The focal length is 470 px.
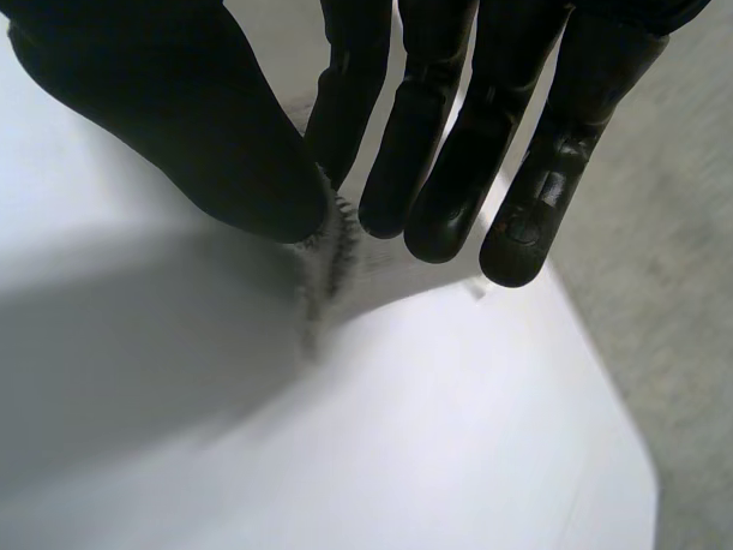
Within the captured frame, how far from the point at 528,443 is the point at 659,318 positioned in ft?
1.053

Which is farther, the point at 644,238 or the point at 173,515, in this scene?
the point at 644,238

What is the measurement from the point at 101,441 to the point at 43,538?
1.17 inches

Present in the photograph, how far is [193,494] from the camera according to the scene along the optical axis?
0.169 meters

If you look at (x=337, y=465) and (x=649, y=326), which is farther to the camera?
(x=649, y=326)

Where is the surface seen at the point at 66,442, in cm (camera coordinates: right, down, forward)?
(-9.6, 5.4, 15.0)

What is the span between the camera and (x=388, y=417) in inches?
9.84

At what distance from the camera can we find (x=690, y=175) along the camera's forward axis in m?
0.523

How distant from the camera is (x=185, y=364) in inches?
7.28

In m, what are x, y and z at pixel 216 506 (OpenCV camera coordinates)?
(-0.055, 0.085, 0.173)

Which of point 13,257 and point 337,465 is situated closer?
point 13,257

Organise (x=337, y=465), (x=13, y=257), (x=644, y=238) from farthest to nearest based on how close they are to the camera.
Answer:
(x=644, y=238), (x=337, y=465), (x=13, y=257)

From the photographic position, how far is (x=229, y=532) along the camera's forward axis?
0.173 meters

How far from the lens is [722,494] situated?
56.2cm

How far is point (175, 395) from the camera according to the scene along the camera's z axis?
0.586 ft

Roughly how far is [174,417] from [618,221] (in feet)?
1.835

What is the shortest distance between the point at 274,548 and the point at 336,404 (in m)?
0.067

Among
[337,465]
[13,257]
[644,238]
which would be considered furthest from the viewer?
[644,238]

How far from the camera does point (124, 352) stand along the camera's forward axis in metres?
0.171

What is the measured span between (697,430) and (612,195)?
0.990 feet

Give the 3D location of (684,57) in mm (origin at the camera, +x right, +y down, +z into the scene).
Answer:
(343, -235, 505)

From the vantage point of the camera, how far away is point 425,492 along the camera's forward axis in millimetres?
252

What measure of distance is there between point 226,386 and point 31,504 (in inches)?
2.84
